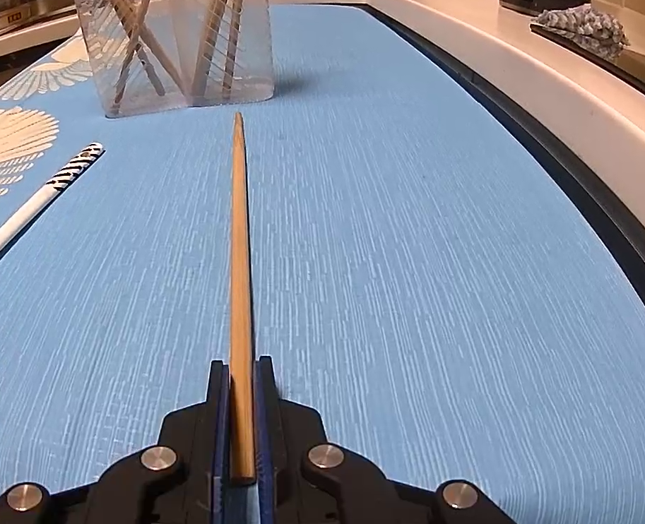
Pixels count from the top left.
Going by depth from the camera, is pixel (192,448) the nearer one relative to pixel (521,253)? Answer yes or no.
yes

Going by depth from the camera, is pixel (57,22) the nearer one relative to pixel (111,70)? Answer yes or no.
no

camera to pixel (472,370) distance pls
13.4 cm

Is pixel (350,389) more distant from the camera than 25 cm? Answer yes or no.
no

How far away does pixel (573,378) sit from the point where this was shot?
13.0 cm

